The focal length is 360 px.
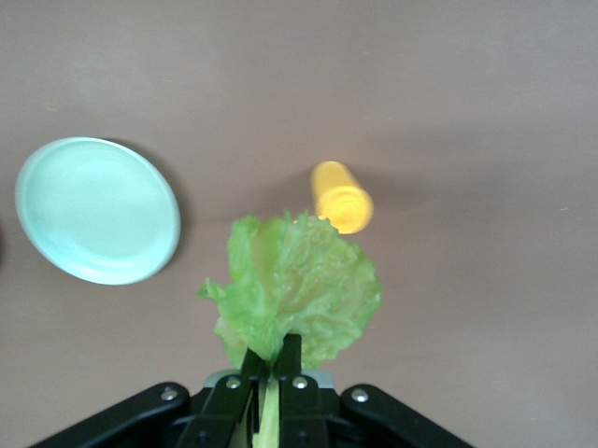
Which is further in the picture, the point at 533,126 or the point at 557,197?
the point at 557,197

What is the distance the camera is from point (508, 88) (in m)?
0.44

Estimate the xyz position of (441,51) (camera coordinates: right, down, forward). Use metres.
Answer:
(0.165, -0.206, 0.423)

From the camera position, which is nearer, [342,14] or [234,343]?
[234,343]

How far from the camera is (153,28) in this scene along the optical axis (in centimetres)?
41.1

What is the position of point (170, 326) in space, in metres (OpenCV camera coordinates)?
(-0.202, 0.155, 0.554)

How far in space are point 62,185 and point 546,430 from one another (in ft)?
2.87

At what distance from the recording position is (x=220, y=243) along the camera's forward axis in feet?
1.66

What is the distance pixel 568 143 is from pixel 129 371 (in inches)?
28.53

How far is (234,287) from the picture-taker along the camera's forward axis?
0.505 ft

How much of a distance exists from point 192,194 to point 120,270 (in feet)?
0.50

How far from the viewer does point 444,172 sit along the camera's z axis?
18.64 inches

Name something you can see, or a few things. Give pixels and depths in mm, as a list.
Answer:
- lettuce leaf (293, 289): 159 mm
- yellow bottle (341, 198): 336 mm

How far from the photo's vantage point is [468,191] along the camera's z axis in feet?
1.58

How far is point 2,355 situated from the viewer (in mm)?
569

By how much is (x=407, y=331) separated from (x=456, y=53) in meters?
0.40

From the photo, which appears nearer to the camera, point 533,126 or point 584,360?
point 533,126

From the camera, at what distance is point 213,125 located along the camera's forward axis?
0.45 m
